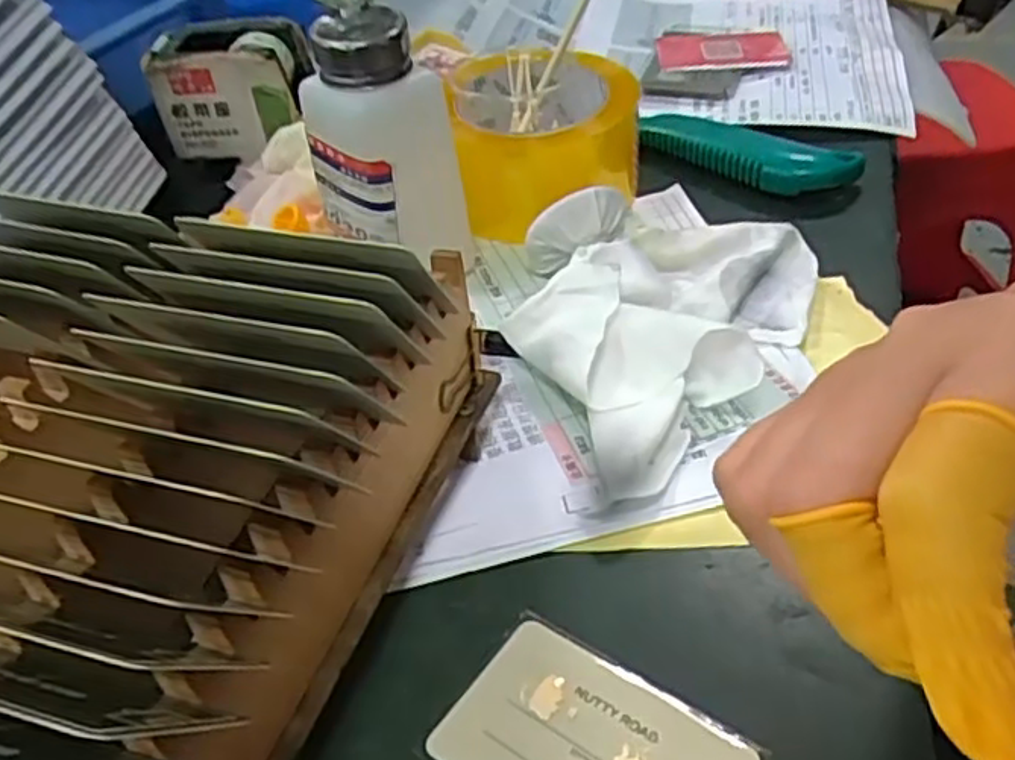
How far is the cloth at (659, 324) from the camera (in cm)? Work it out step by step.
Opposite edges: (500, 322), (807, 322)
True size ≈ 13.2 cm
Size in pixels = 807 - 500 = 307 px
Focal length ≈ 890 px
Depth = focal length × true size / size in pixels = 890 × 13.2 / 307 = 38.3 cm
